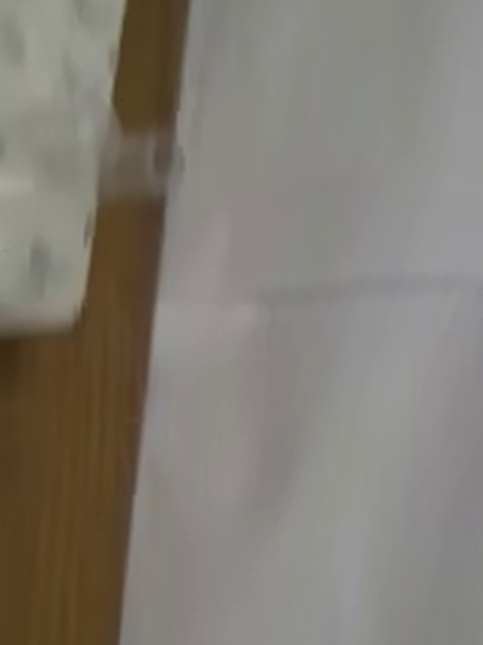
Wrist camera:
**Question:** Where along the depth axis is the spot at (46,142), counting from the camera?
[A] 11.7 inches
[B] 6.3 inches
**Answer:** A

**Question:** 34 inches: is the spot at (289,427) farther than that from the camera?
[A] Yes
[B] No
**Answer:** B

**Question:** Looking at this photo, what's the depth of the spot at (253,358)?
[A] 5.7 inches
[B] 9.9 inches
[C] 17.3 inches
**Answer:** C

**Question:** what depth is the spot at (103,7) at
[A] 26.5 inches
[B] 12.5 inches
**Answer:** B

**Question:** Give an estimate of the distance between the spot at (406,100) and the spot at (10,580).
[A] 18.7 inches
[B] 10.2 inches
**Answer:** B

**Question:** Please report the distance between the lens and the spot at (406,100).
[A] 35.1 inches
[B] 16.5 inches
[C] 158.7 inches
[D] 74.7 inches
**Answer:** B

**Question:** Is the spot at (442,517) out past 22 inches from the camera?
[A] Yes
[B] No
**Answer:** B

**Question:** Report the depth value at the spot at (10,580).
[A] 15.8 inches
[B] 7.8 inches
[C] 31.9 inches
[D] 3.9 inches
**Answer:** A

